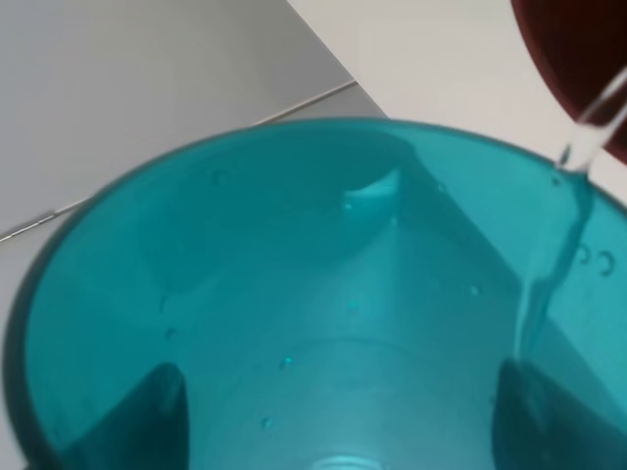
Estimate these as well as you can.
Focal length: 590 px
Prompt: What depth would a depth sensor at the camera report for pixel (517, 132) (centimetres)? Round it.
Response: About 30 cm.

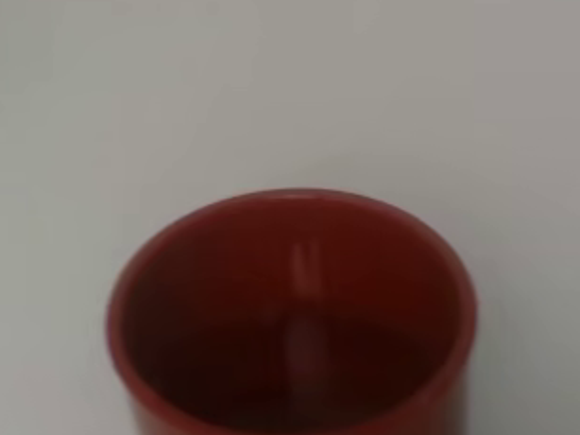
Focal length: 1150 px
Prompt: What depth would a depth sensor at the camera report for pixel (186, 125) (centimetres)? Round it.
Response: About 47 cm.

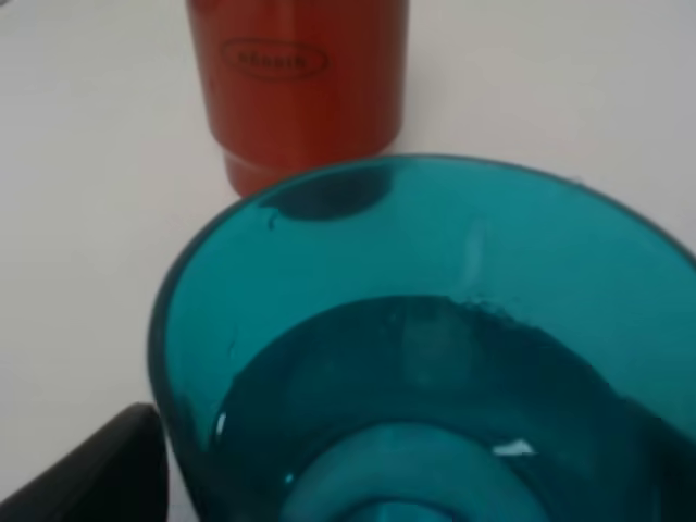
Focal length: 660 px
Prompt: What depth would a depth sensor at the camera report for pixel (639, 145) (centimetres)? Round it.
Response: About 31 cm.

